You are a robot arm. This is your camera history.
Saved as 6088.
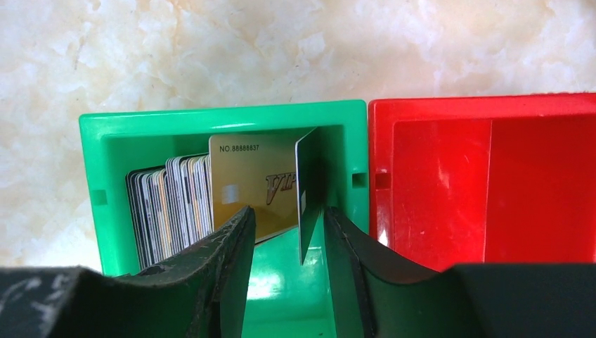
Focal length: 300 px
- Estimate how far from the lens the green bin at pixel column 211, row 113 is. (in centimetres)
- It's about 12.7 cm away.
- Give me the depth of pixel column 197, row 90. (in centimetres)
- That's 19.7 cm.
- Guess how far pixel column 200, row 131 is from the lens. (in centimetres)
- Pixel column 200, row 131 sits about 12.7 cm away.
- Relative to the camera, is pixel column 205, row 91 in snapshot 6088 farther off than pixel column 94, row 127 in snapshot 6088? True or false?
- True
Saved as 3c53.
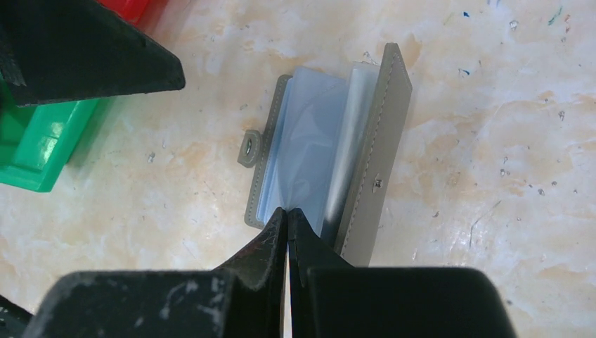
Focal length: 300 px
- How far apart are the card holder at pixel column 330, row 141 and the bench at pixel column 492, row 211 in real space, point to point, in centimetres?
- Around 10.5 cm, point to point.
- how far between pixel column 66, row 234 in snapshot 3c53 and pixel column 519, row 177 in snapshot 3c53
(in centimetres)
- The distance is about 33.6 cm.
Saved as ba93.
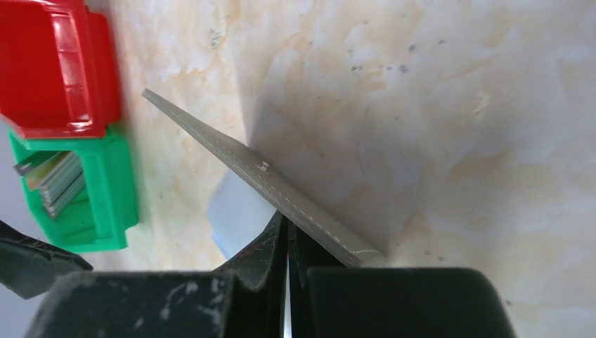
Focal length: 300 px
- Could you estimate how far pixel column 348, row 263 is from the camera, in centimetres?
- The camera is 8.6 cm from pixel column 348, row 263.
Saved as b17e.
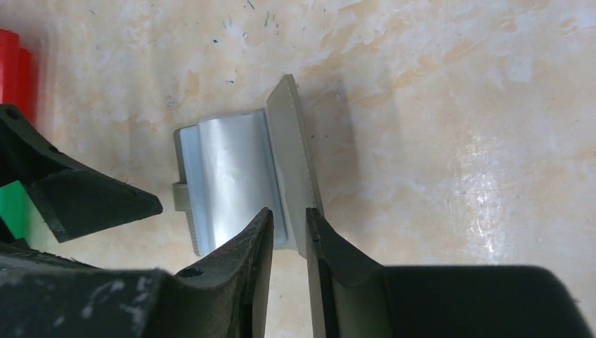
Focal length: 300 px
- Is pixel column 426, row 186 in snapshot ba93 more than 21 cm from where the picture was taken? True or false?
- False
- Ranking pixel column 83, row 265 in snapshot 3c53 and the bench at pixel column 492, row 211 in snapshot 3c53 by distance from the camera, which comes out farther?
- Farther: pixel column 83, row 265 in snapshot 3c53
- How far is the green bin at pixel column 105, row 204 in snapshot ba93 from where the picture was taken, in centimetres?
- It's about 30.3 cm away.
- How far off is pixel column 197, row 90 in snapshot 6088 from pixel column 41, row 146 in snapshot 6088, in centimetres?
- I'd say 10.9 cm.
